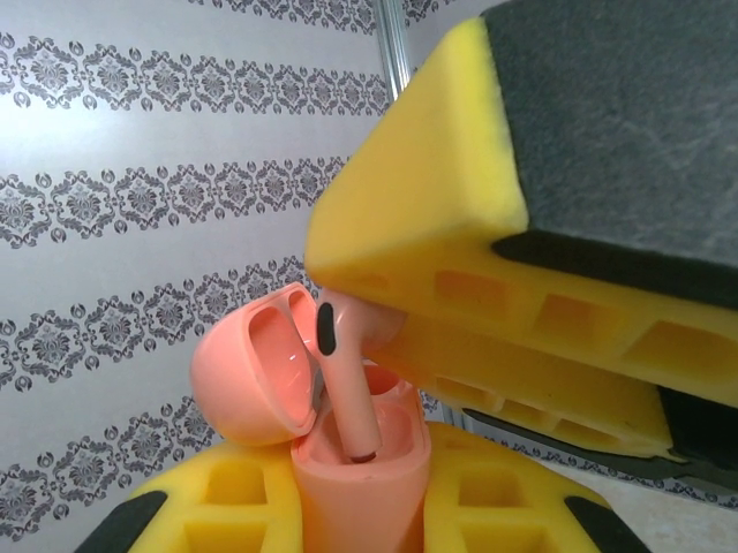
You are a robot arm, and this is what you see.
(1) Give me the range from the camera to the spot at pixel [179, 235]. Give it in centimeters.
Solution: 53.8 centimetres.
(2) Estimate depth: the spot at pixel [177, 241]. Give it in centimeters.
Solution: 53.7 centimetres.
(3) Taking 3.2 centimetres as the threshold, is the open orange case at [248, 369] beyond it from the camera?
Solution: Yes.
(4) Straight-line distance, the spot at pixel [421, 21] to the open orange case at [248, 369] (centimeters)?
Solution: 81.9 centimetres.
(5) Does the spot at pixel [295, 295] appear deeper in the image than the spot at pixel [505, 486]?
Solution: Yes.
(6) Compute the depth of the spot at pixel [413, 84] in camera coordinates. Give it in centimeters.
Solution: 6.0 centimetres.
